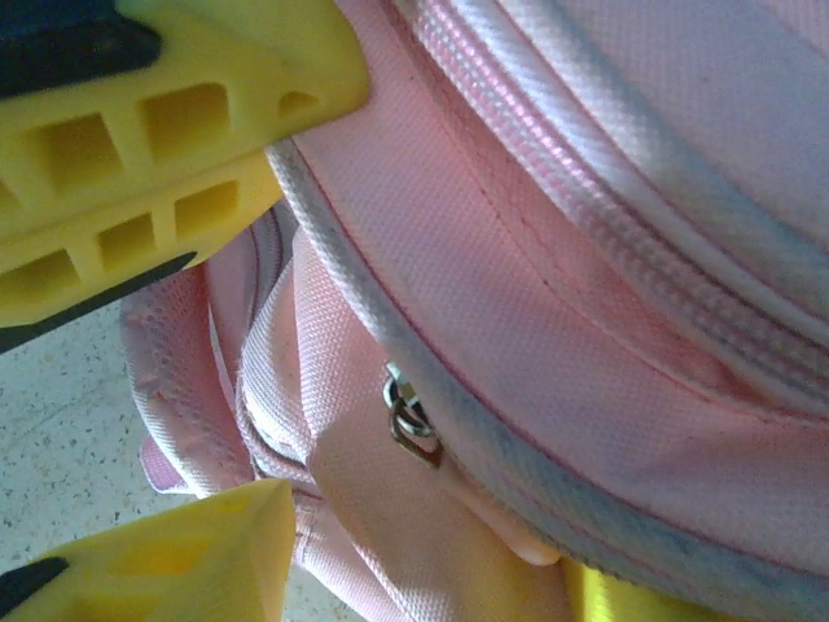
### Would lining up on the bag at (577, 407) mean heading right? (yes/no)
Yes.

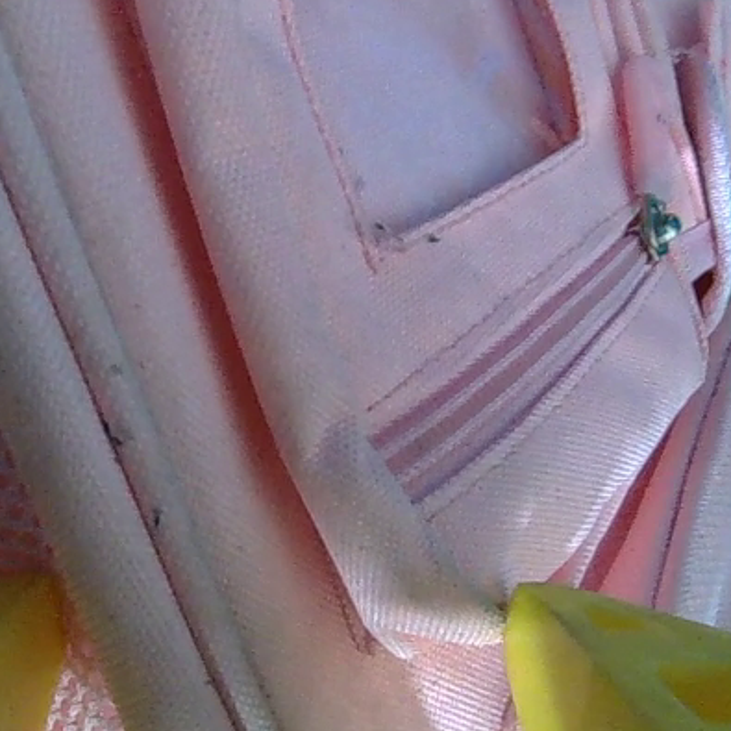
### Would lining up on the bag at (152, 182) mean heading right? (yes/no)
No.

